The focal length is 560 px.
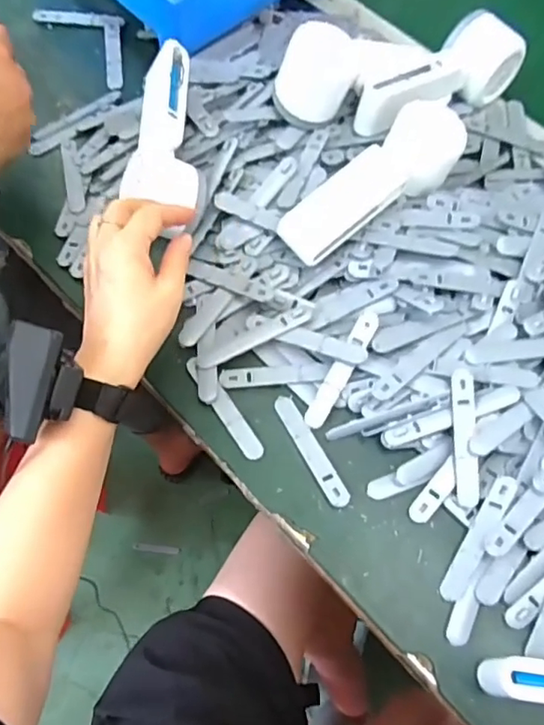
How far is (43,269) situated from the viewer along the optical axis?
0.488 metres

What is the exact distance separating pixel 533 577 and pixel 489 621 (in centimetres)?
4.2

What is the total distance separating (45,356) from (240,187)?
255mm

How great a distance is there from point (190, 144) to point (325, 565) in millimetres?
377

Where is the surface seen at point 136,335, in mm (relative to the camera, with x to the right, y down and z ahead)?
(-91, -11, 365)

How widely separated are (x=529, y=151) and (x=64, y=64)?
18.11 inches

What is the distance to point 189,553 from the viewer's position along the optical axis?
3.514 feet

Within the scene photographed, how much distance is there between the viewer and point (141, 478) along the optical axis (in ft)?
3.688

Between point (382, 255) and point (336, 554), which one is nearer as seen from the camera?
point (336, 554)

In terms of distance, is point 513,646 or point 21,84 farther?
point 21,84

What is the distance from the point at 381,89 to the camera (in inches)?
20.93

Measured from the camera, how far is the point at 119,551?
106.5 centimetres

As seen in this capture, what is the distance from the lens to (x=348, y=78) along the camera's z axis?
0.537 meters

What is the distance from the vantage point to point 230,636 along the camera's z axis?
0.505 m

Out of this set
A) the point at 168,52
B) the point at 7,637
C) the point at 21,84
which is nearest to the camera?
the point at 7,637

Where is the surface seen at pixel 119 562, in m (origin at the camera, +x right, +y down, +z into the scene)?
(-0.316, 0.417, 1.055)

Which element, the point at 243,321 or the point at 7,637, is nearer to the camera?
the point at 7,637

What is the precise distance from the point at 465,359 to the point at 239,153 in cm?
26.4

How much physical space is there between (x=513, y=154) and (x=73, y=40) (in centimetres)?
45.8

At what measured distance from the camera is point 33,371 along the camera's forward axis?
0.324 meters

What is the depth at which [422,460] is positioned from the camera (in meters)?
0.405

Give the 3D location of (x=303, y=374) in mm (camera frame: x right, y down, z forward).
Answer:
(20, 17, 443)

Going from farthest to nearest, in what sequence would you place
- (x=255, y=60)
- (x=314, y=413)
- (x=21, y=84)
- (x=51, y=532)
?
(x=255, y=60), (x=21, y=84), (x=314, y=413), (x=51, y=532)
